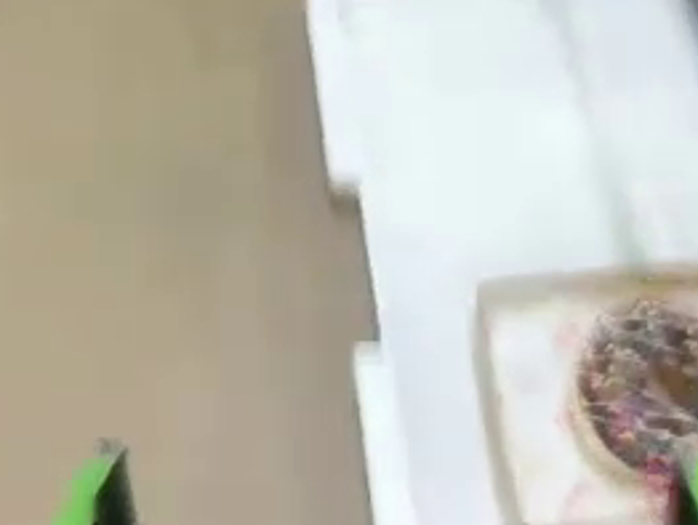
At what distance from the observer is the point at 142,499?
1.490 feet

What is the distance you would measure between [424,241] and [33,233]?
21.5 centimetres

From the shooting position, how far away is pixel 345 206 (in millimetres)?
535

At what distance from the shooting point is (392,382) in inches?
18.13

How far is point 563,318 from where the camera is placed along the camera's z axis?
0.495m

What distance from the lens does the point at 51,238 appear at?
1.693ft

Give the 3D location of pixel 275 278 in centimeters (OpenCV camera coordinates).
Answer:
(-3.9, 0.9, 51.2)

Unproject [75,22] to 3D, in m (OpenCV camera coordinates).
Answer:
(-0.175, -0.152, 0.590)

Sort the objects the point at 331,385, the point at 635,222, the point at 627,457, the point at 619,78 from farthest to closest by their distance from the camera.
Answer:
the point at 619,78
the point at 635,222
the point at 331,385
the point at 627,457

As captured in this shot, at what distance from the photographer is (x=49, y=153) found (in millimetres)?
542

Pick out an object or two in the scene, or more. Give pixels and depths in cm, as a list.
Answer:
- sprinkled donut [659, 377]: 45.3 cm

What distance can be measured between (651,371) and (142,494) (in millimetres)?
254

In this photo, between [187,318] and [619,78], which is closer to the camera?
[187,318]

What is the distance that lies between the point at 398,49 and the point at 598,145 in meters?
0.133

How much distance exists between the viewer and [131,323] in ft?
1.625

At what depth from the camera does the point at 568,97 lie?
567 mm

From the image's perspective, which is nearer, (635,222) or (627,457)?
(627,457)

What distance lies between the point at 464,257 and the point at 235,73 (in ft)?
0.598
